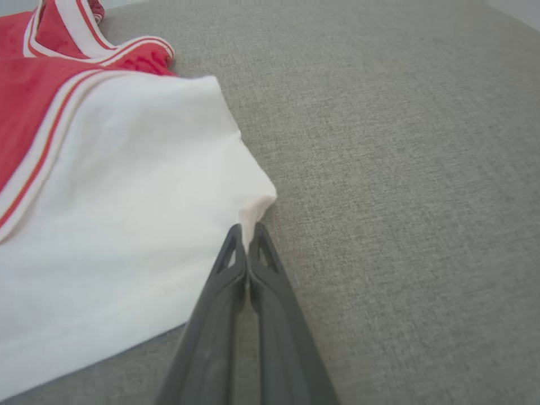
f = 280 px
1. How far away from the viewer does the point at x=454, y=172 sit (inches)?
4.8 inches
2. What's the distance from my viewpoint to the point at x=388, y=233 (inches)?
4.2 inches
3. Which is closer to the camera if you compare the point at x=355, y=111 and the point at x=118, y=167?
the point at x=118, y=167
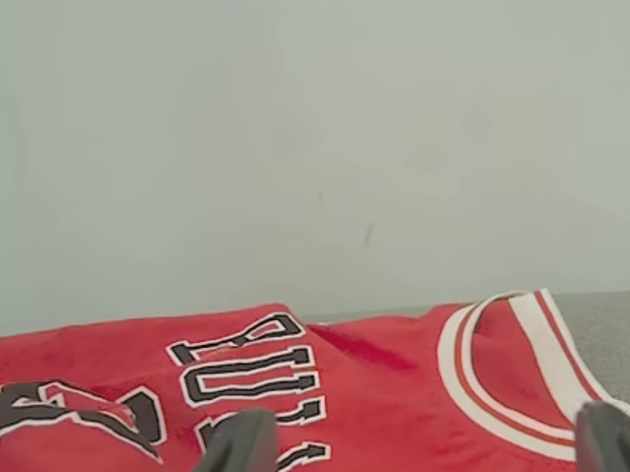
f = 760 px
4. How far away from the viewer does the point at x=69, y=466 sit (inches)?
11.1 inches
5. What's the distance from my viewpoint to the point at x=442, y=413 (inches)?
12.0 inches
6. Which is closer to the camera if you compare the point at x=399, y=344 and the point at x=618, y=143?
the point at x=399, y=344
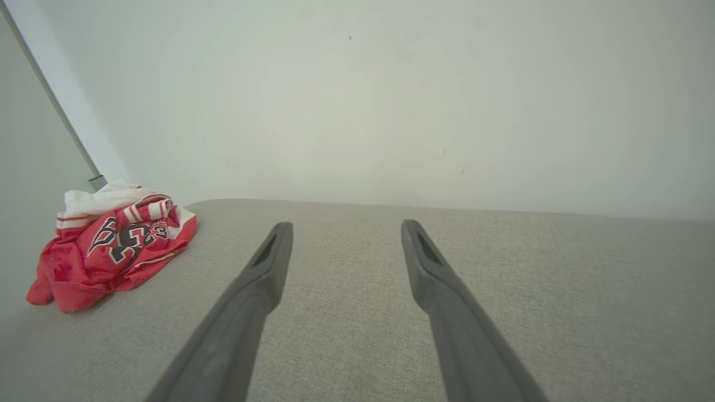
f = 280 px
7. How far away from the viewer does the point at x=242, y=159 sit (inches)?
27.7 inches
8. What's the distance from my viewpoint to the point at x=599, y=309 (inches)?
7.9 inches
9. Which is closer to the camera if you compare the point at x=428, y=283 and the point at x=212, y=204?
the point at x=428, y=283
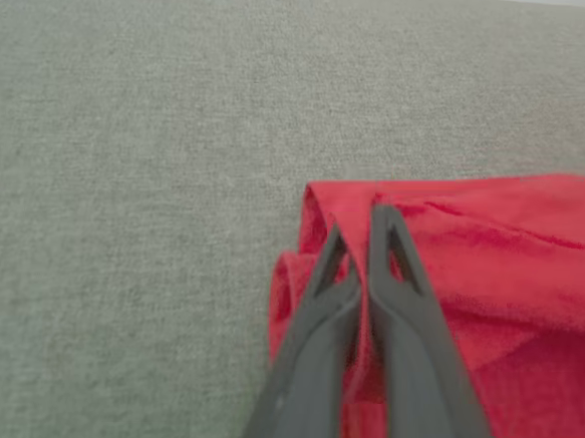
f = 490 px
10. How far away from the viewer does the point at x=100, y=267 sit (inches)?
5.5 inches
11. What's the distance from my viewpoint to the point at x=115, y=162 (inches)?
6.5 inches
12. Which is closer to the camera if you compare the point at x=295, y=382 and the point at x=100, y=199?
the point at x=295, y=382
